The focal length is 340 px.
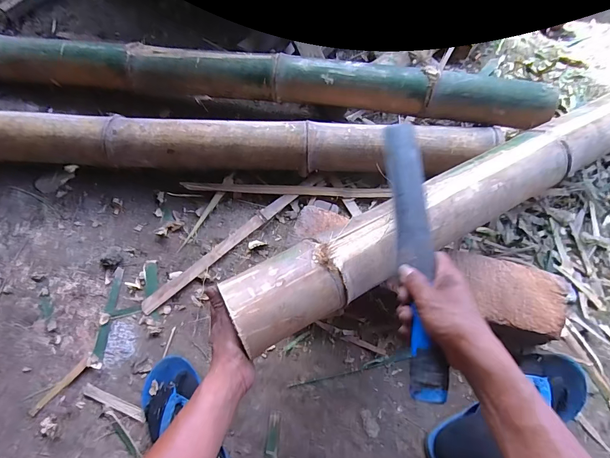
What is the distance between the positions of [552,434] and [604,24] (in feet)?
4.484

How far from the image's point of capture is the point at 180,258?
70.2 centimetres

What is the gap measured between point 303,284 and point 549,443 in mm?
268

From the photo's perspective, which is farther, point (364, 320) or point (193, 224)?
point (193, 224)

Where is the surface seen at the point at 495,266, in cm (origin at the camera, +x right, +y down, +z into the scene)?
(31.0, 6.2, 57.6)

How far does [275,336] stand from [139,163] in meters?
0.499

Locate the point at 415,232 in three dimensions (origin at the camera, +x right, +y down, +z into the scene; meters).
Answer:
(0.138, 0.004, 0.438)

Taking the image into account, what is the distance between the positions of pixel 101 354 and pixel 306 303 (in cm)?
42.4

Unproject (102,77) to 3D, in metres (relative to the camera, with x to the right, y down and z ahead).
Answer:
(-0.485, -0.362, 0.804)

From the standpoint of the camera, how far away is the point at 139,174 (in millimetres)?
745

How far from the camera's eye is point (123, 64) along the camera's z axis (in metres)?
0.768

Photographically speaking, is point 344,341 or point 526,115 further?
point 526,115

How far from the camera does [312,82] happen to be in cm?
73.5

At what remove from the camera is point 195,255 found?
705 millimetres

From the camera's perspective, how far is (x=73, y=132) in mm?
682

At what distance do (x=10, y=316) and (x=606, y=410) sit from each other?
42.37 inches

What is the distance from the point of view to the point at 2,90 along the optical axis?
0.840 m

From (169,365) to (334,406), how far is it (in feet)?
0.966

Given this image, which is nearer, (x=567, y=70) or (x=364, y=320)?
(x=364, y=320)

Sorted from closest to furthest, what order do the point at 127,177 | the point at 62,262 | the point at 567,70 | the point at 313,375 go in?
the point at 313,375, the point at 62,262, the point at 127,177, the point at 567,70

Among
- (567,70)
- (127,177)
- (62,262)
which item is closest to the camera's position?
(62,262)

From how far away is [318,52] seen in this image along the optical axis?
0.841 meters

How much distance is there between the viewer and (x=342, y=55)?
0.972 metres
